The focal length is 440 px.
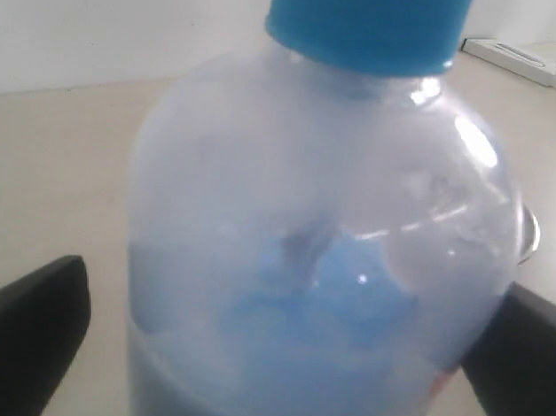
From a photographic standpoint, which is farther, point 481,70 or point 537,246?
point 481,70

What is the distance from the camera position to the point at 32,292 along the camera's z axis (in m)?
0.093

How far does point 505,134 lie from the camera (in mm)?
541

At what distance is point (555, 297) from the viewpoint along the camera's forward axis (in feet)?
1.036

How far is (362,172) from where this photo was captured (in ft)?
1.349

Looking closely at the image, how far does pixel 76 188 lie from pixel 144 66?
0.705ft

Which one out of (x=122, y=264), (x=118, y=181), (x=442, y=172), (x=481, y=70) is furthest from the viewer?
(x=481, y=70)

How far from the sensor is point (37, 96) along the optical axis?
1.440 ft

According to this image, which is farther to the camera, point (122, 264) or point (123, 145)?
point (123, 145)

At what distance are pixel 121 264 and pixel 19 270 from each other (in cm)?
5.6

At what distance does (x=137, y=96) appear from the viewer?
0.474 metres

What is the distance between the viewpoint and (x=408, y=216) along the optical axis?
370 mm

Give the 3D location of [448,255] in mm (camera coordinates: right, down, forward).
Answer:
(131, 36, 341)

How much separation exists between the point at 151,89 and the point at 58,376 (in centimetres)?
43.3

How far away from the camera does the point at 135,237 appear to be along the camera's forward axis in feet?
0.985

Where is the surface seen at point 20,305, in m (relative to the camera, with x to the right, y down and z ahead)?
(-0.052, 0.020, 0.089)

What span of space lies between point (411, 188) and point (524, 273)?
0.382ft

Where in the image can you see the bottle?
[322,262]
